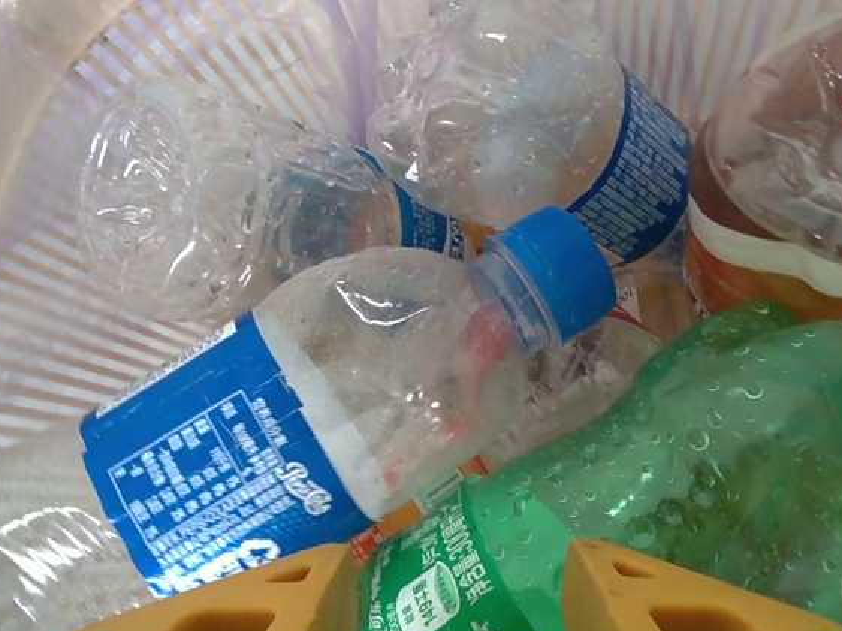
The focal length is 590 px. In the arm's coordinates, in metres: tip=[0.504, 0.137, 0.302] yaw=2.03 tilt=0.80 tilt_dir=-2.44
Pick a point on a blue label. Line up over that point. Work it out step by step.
Blue label: at (211, 471)
Spot straight below the gripper: (473, 570)
Gap right in the picture: about -0.047 m
Gap up in the picture: about 0.017 m
Picture right, in the arm's axes = (cos(yaw), sin(yaw)) = (cos(2.03), sin(2.03)) = (-0.443, 0.896)
Picture up, in the arm's axes = (-sin(yaw), cos(yaw)) = (-0.896, -0.443)
Move = gap right * picture right + gap up * picture up = -0.047 * (-0.443, 0.896) + 0.017 * (-0.896, -0.443) = (0.006, -0.050) m
Goal = tip + move = (0.504, 0.137) + (0.006, -0.050) = (0.510, 0.087) m
Distance to move = sqrt(0.006^2 + (-0.050)^2) = 0.050 m
Lined up before the move (within 0.02 m)? 0.050 >= 0.02, so no
